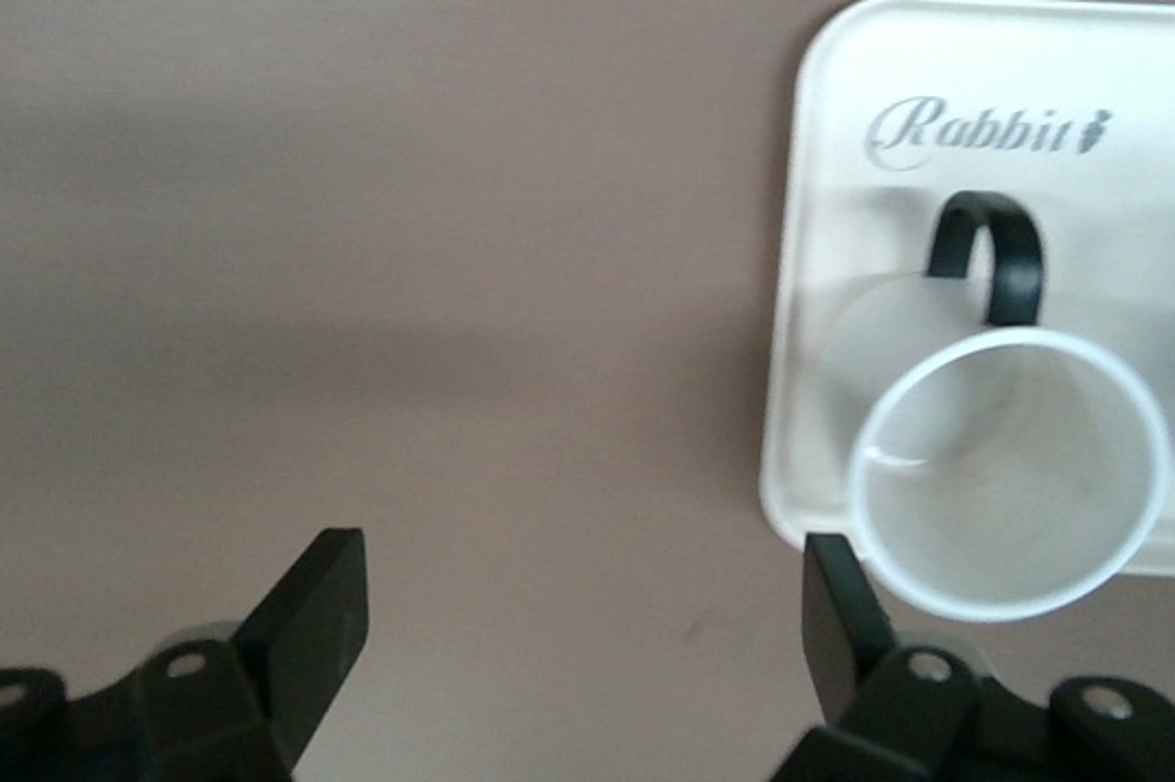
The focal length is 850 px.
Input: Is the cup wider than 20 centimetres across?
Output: no
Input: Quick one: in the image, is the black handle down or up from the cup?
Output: up
